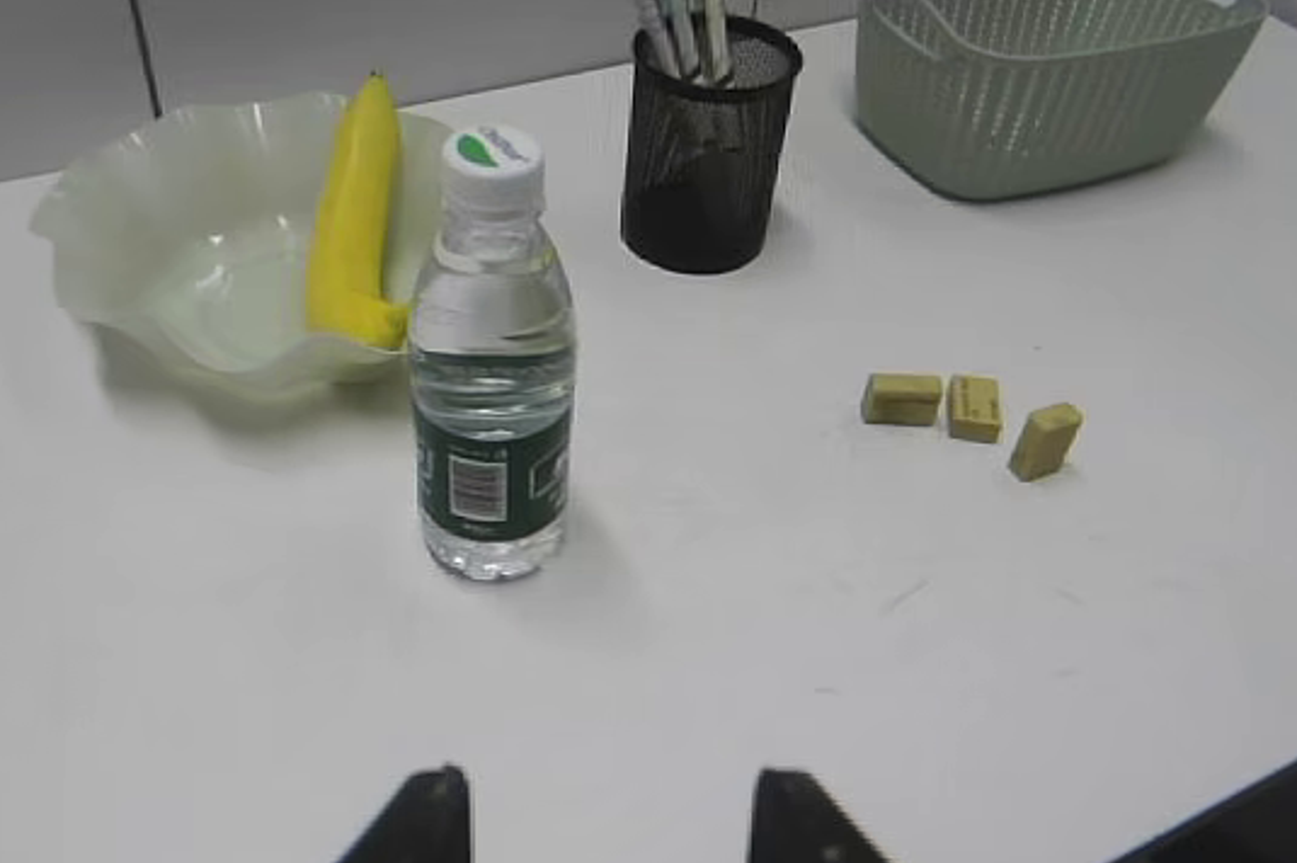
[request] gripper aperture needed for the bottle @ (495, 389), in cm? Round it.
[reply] Roughly 6 cm.
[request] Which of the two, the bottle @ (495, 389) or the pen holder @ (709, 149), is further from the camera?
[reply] The pen holder.
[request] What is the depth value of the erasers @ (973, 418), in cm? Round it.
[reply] Roughly 53 cm.
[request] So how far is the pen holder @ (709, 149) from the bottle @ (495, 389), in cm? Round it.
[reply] Roughly 24 cm.
